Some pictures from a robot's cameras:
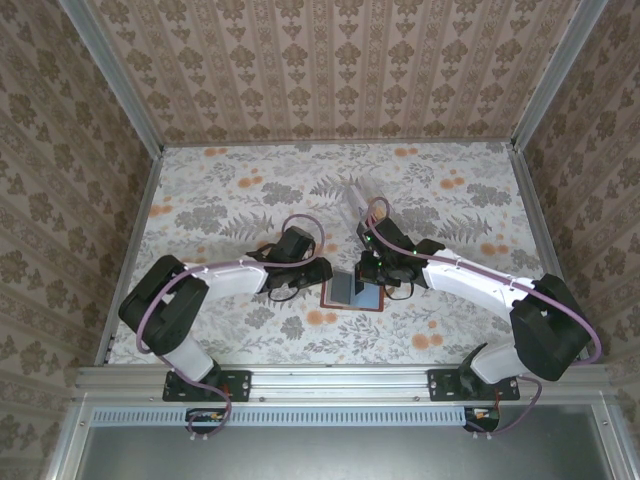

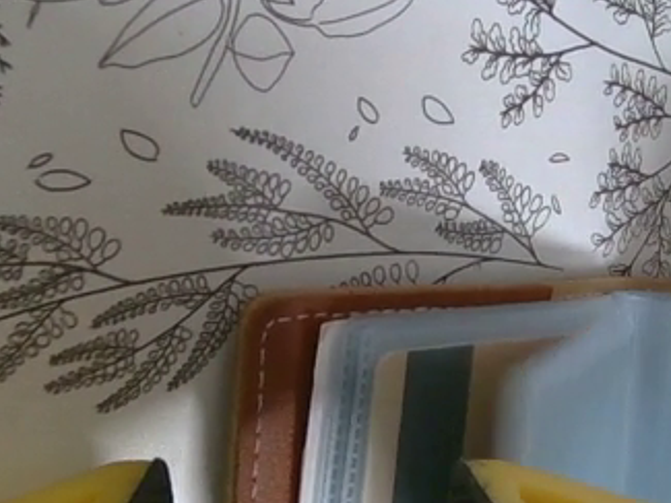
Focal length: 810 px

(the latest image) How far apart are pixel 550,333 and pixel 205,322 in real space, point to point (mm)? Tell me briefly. The real-world distance between pixel 550,333 and pixel 205,322 is approximately 56 mm.
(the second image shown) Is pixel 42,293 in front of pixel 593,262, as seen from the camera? yep
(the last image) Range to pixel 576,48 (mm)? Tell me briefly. Pixel 576,48 has a depth from the camera of 138 mm.
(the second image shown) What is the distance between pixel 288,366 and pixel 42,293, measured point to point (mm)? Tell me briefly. The real-world distance between pixel 288,366 and pixel 42,293 is approximately 32 mm.
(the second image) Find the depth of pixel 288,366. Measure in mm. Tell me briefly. Relative to the camera, pixel 288,366 sits at a depth of 104 mm.
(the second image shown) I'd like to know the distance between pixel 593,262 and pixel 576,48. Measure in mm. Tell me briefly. The direct distance between pixel 593,262 and pixel 576,48 works out to 39 mm.
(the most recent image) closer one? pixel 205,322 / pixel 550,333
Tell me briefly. Of pixel 205,322 and pixel 550,333, the one in front from the camera's view is pixel 205,322.
